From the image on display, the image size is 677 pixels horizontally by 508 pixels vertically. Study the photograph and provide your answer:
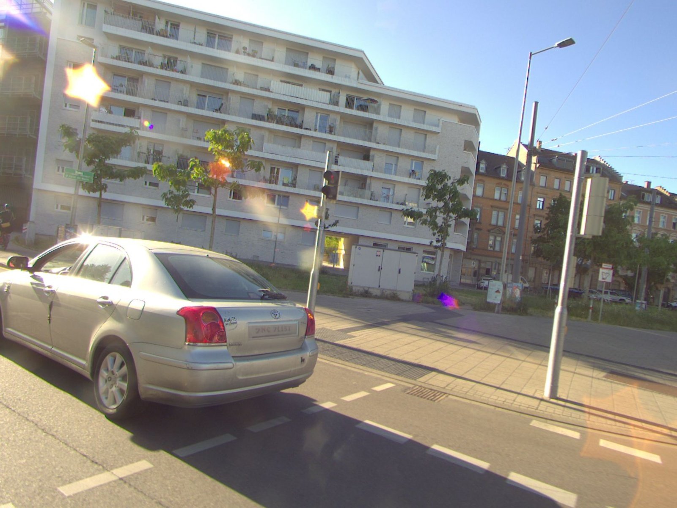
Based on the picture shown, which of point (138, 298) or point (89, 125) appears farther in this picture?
point (89, 125)

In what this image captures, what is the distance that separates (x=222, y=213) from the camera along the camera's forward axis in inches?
1579

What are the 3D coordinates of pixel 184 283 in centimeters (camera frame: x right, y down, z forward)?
(-124, 23, 343)

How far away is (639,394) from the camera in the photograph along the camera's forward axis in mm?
6635

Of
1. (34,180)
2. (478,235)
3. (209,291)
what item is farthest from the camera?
(478,235)

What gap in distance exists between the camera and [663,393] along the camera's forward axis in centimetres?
690

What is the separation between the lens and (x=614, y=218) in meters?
20.0

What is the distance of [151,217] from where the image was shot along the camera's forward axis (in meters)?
39.8

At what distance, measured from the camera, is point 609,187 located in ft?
19.0

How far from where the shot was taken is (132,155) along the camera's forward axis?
3939 cm

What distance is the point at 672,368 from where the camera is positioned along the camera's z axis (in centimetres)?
915

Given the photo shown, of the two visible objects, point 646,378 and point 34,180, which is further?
point 34,180

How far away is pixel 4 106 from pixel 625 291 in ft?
259

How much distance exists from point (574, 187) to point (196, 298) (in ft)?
17.6

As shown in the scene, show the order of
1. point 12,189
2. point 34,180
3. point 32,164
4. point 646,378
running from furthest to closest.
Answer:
point 12,189, point 32,164, point 34,180, point 646,378

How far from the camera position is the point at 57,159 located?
37971 mm

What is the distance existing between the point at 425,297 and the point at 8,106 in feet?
139

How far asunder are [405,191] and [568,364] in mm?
35888

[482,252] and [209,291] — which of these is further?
[482,252]

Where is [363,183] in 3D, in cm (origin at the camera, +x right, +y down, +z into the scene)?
(261, -703, 4335)

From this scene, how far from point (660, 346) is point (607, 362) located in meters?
5.70

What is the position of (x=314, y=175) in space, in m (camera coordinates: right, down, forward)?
(-2.31, -7.41, 41.75)

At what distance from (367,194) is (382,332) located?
33.7 meters
